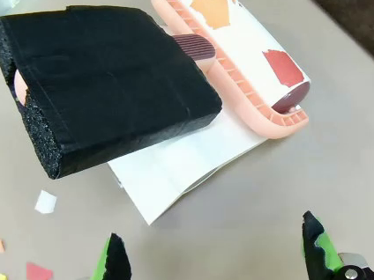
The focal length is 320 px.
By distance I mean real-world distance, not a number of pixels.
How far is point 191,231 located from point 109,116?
0.147 metres

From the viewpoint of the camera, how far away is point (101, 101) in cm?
12.4

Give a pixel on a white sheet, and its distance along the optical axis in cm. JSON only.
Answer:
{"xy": [174, 171], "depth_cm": 18.8}

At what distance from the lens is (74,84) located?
120mm

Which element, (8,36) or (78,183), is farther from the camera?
(78,183)

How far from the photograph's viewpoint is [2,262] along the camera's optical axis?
0.870ft

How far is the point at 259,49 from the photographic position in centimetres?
19.2

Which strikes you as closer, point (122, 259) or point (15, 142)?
point (122, 259)

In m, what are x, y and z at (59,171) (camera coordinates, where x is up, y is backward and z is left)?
(-0.012, -0.109, 0.046)

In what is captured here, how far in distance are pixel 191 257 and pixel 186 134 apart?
0.381 feet

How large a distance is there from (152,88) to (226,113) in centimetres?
6.2

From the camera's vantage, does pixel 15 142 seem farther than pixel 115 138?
Yes

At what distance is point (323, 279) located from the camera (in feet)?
0.286

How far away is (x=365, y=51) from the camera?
235mm

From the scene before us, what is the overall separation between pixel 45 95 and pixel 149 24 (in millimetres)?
79

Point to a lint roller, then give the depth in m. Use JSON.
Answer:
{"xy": [244, 43], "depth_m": 0.193}

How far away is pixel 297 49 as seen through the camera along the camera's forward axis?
246 millimetres

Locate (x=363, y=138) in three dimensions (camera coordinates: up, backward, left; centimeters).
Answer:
(0.0, -22.8, -14.0)

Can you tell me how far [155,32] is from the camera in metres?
0.165

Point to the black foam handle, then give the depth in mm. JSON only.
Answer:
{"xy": [111, 86], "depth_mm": 131}
